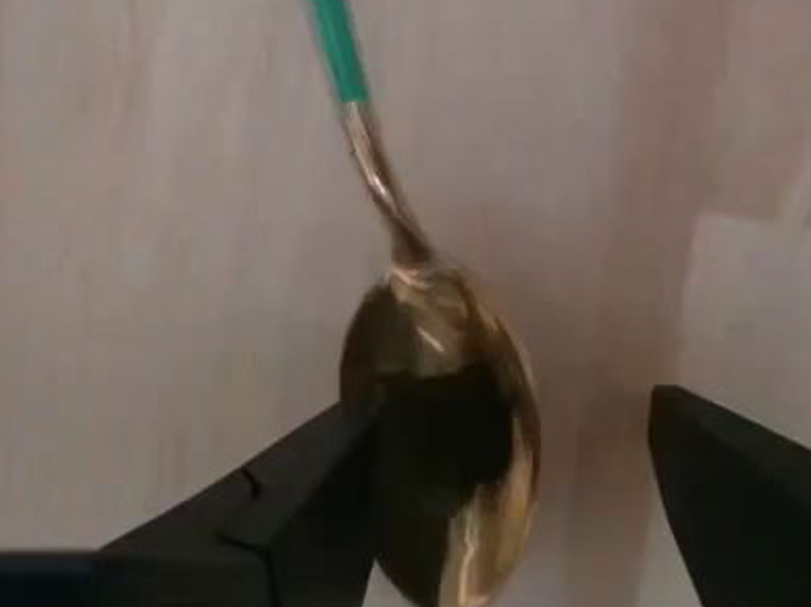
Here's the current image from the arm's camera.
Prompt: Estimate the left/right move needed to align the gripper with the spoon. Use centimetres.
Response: 1.5 centimetres to the left

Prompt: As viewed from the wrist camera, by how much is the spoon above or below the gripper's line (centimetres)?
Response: 1.0 centimetres up

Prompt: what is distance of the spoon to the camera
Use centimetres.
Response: roughly 10.2 centimetres

